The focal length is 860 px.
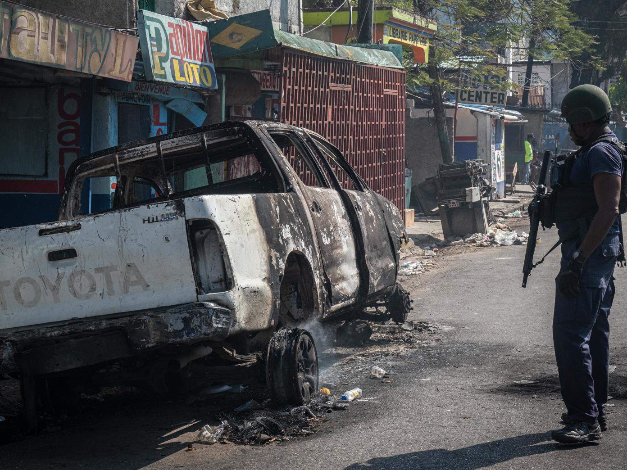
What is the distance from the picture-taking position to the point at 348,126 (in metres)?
14.7

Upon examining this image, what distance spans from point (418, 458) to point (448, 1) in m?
18.3

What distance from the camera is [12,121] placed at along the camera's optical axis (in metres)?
9.72

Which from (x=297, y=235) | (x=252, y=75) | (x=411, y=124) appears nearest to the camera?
(x=297, y=235)

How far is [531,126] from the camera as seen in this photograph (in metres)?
36.8

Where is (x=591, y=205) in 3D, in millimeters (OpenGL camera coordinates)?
(1527, 160, -4719)

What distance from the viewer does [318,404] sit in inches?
213

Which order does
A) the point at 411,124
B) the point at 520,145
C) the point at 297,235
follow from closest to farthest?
the point at 297,235
the point at 411,124
the point at 520,145

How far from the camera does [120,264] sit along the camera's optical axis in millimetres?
4716

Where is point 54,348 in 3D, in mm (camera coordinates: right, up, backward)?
(-1390, -609, -4660)

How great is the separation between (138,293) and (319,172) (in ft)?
8.54

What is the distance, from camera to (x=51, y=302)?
4773 millimetres

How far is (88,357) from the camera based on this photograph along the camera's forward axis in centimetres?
464

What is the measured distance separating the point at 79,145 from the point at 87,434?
16.4ft

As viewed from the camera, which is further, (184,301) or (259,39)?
(259,39)

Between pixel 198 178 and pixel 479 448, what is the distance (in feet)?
27.5

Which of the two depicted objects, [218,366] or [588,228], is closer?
[588,228]

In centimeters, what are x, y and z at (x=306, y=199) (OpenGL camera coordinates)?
(-5, 25, -601)

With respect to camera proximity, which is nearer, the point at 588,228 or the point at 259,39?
the point at 588,228

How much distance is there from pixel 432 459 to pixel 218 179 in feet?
26.2

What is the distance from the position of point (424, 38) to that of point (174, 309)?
1575 cm

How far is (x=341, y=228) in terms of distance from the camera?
6615mm

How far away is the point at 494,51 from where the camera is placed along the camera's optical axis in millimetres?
22830
